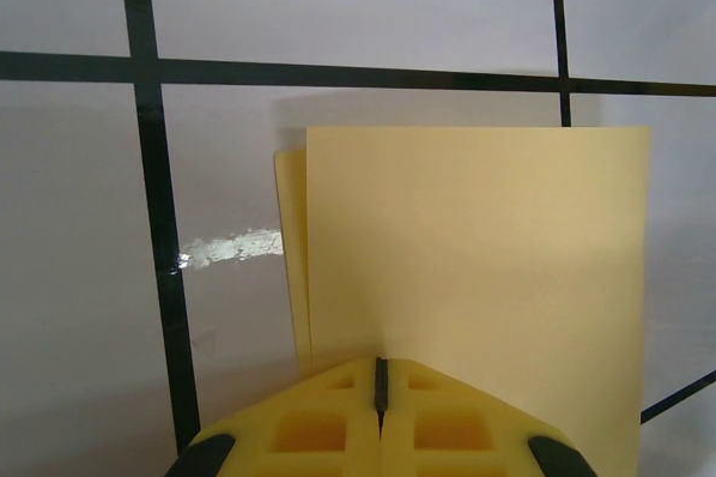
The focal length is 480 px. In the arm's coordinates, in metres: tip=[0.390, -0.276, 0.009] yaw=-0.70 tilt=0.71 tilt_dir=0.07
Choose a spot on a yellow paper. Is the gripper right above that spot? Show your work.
Yellow paper: at (475, 252)
Going straight down, the gripper lands at: (374, 378)
Offset right in the picture ~ 0.026 m
Offset up in the picture ~ 0.025 m
Picture right, in the arm's axes = (cos(yaw), sin(yaw)) = (cos(-0.70), sin(-0.70)) = (0.765, -0.644)
Picture up, in the arm's axes = (-sin(yaw), cos(yaw)) = (0.644, 0.765)
Move = offset right * picture right + offset up * picture up = 0.026 * (0.765, -0.644) + 0.025 * (0.644, 0.765) = (0.036, 0.002) m
Goal = tip + move = (0.390, -0.276) + (0.036, 0.002) = (0.426, -0.274) m
Length of the move = sqrt(0.036**2 + 0.002**2) = 0.036 m
Lined up (within 0.02 m)? 0.036 >= 0.02, so no
